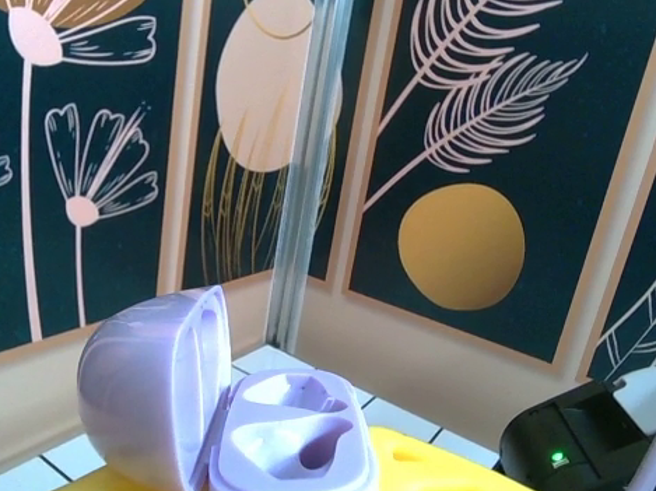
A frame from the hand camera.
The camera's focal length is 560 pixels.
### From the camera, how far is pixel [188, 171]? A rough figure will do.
about 67 cm

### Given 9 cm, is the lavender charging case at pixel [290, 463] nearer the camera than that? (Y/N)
Y

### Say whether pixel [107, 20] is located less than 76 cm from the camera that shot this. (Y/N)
Y

